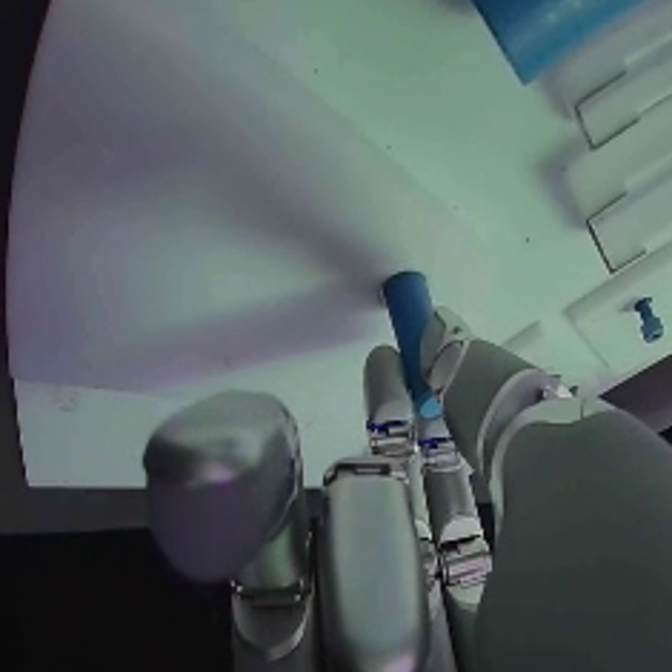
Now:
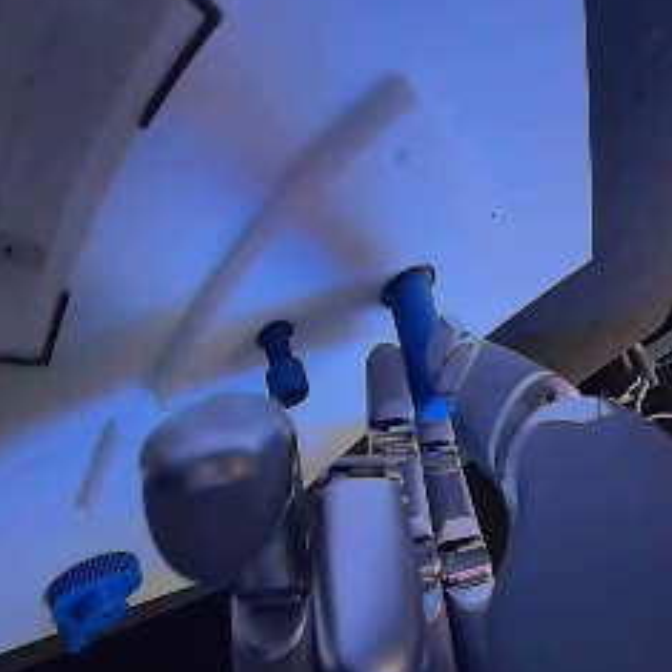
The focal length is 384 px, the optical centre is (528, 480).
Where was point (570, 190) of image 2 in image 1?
out of view
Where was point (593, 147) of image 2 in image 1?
out of view
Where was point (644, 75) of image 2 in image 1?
out of view
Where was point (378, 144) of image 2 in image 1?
out of view
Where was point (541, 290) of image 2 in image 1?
out of view
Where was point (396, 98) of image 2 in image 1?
out of view
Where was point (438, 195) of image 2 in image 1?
out of view
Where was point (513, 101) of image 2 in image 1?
out of view
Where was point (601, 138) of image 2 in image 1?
out of view
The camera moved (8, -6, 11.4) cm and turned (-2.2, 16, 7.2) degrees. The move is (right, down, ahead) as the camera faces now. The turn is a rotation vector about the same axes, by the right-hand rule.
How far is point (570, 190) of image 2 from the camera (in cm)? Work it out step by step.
Match in image 1: out of view, so can't triangulate
Depth by eye: about 15.3 cm
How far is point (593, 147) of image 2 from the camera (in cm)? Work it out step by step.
Match in image 1: out of view, so can't triangulate
Depth by eye: about 13.5 cm
